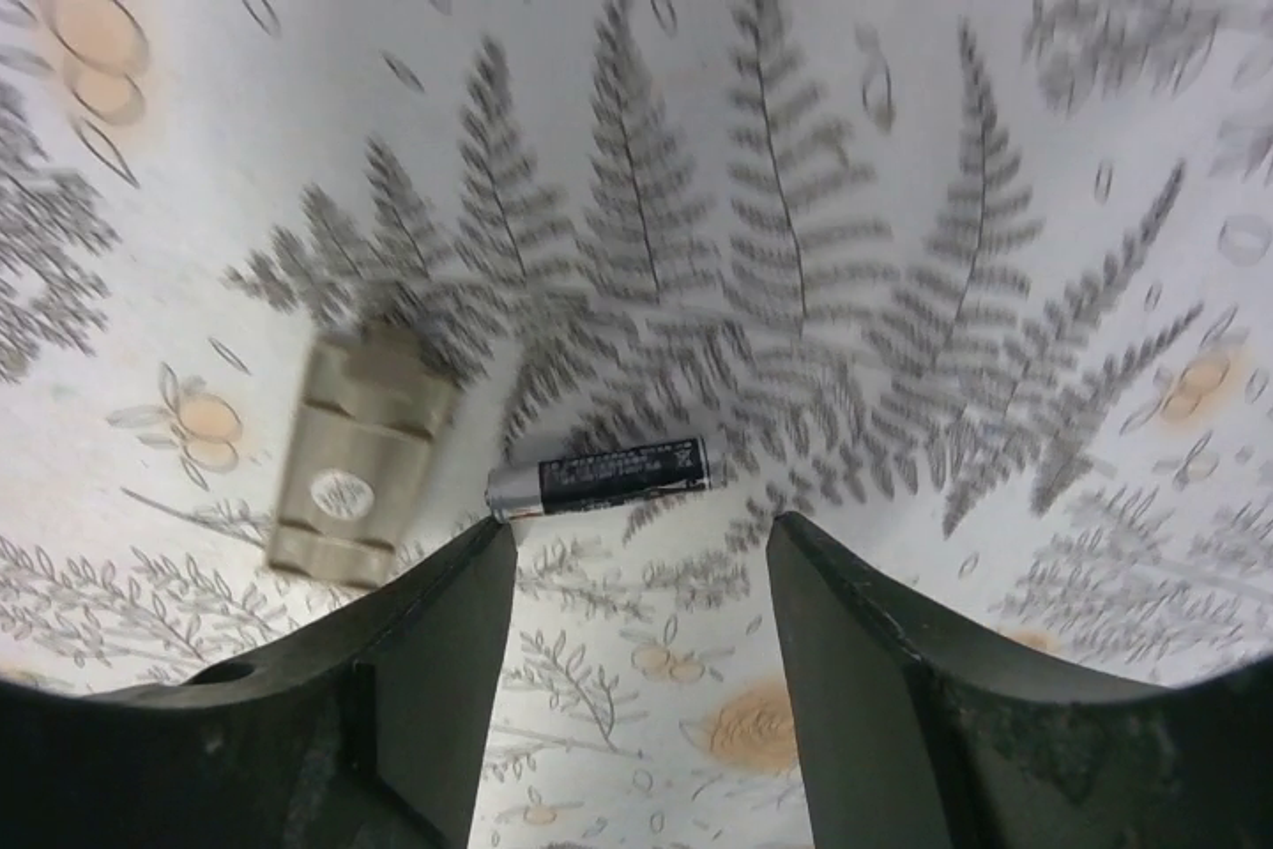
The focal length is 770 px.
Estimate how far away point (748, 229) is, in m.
0.117
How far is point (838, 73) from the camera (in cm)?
10.4
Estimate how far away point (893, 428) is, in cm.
14.2
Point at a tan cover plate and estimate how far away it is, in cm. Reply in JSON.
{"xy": [356, 457], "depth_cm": 13.5}
